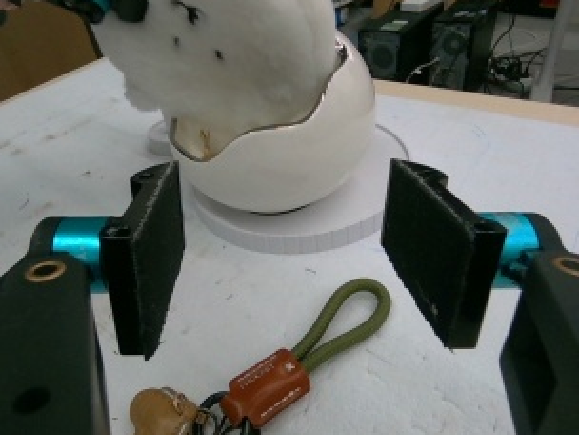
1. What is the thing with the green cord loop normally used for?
Holding keys
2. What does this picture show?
A two-jawed gripper is open over a white table that holds a green looped cord with a brown tag and a shiny white rounded container with something fluffy and white above it.
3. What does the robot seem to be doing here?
It seems to be handling a fluffy white object at a white rounded container.
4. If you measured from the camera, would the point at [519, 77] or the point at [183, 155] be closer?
point at [183, 155]
